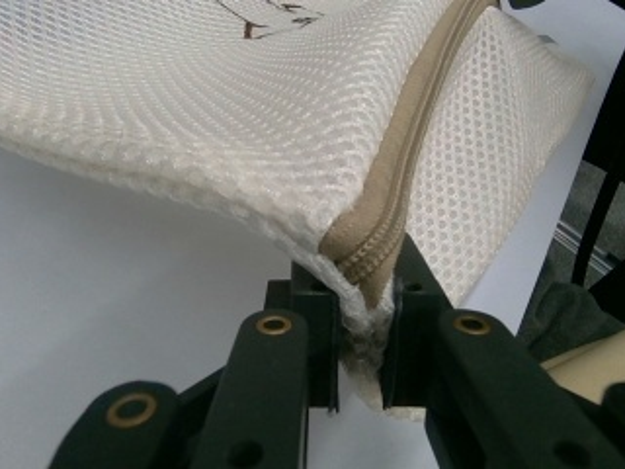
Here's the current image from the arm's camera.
From the spot at <336, 339>, how far is the spot at <553, 200>? Report lengths in inches. Use a full sentence.
Taking depth into account, the spot at <336, 339> and the spot at <553, 200> are 6.8 in apart.
Where along the depth axis is the spot at <553, 200>, counting from the camera? Report lengths in inches. Use a full sentence.
The spot at <553, 200> lies at roughly 8.1 in from the camera.
Is the gap between the camera and the spot at <317, 258> smaller than 2.5 in? Return a boolean.
False
distance from camera to the spot at <573, 18>? Report lengths in inches. Use a full sentence.
Relative to the camera, the spot at <573, 18> sits at a depth of 13.9 in.
Which is the closer of the two, the spot at <83, 55> or the spot at <336, 339>? Use a full sentence.
Between the spot at <83, 55> and the spot at <336, 339>, the one that comes first in depth is the spot at <336, 339>.
Checking: how far is the spot at <321, 129> from my camera right now? Report lengths in inches. Use a full sentence.
In this image, the depth of the spot at <321, 129> is roughly 3.6 in.
Next, the distance between the spot at <573, 18> and the spot at <83, 55>. Report lengths in inches. Use a full sentence.
The vector from the spot at <573, 18> to the spot at <83, 55> has a length of 15.0 in.
